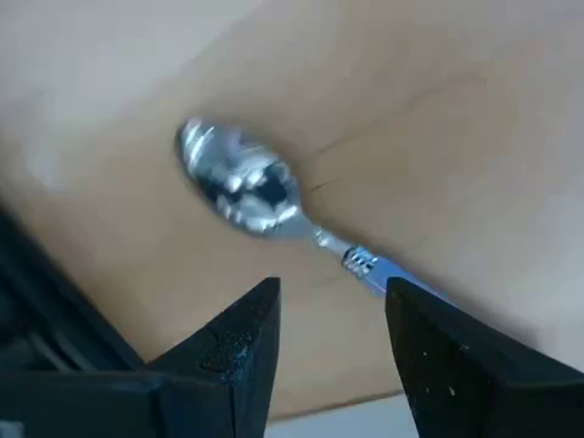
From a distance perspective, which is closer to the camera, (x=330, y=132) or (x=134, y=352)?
(x=330, y=132)

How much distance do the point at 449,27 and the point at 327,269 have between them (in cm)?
9.3

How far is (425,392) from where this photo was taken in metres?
0.080

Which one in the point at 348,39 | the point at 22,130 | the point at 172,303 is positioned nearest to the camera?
the point at 348,39

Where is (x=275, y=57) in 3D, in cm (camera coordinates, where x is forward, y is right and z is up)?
(12.5, -0.5, 5.1)

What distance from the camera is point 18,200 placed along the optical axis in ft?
0.557

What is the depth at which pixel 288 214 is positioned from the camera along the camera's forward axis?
0.140 metres

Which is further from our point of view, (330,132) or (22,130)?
(22,130)

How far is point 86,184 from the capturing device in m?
0.160

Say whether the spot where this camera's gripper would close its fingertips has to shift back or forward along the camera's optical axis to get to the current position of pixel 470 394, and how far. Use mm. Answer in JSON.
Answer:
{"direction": "back", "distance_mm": 46}

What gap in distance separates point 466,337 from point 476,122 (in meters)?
0.079

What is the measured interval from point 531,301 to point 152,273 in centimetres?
15.5

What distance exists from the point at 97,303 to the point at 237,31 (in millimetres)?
142

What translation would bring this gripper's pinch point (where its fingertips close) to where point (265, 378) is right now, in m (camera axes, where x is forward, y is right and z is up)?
(-0.028, -0.017, -0.013)

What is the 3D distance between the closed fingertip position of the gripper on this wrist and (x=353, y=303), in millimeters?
57

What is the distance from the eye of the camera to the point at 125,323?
0.631 ft

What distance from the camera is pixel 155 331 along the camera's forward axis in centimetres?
19.1

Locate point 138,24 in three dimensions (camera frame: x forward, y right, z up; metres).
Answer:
(0.128, -0.050, 0.063)

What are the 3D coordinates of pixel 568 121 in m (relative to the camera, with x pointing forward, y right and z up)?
(0.118, 0.084, 0.030)

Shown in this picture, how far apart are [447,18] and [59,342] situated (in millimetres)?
194

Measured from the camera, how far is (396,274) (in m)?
0.143

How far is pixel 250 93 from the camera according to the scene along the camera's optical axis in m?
0.132

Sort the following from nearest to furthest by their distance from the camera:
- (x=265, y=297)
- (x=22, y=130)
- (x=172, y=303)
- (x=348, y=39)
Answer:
(x=265, y=297), (x=348, y=39), (x=22, y=130), (x=172, y=303)

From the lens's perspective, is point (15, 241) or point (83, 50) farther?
point (15, 241)

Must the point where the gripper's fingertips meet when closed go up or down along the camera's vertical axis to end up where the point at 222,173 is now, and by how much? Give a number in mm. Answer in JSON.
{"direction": "up", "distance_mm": 36}

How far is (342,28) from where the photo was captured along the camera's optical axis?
0.388 ft
